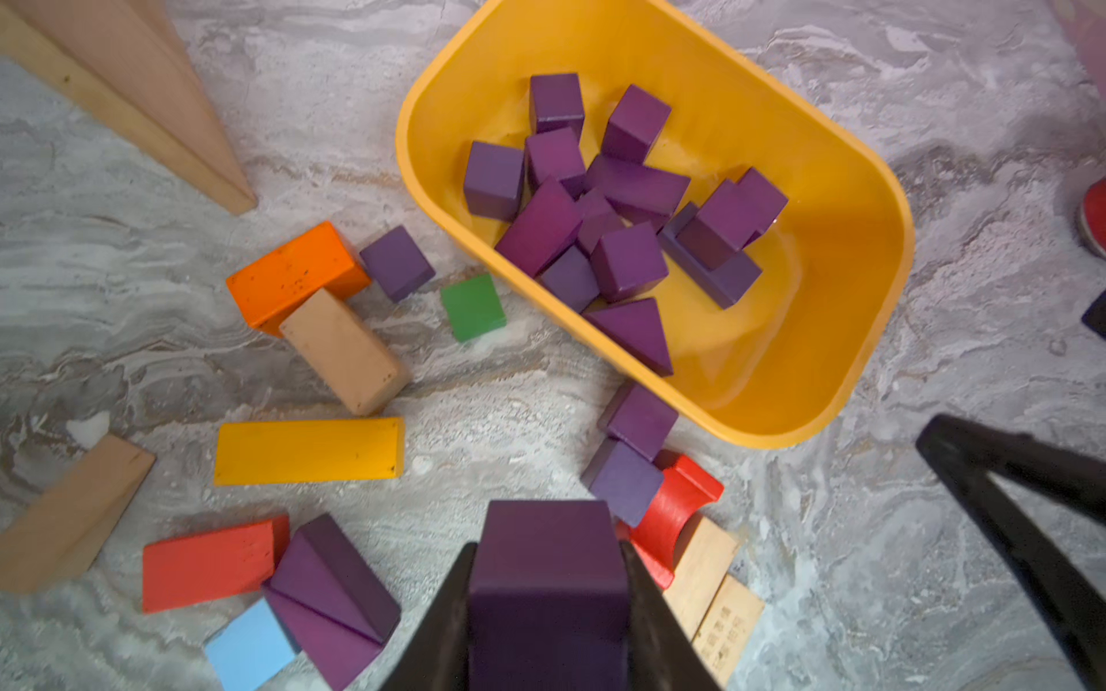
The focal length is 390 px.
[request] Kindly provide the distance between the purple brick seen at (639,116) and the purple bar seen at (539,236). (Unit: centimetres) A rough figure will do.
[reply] 9cm
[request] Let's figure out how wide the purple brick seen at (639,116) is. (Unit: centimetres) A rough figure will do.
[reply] 3cm
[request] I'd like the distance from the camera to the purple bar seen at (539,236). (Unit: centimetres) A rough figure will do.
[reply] 22cm
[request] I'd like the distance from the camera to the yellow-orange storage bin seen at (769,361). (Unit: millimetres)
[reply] 233mm
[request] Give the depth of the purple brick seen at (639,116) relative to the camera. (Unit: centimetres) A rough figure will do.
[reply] 23cm
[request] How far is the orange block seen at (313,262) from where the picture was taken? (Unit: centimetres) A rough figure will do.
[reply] 20cm
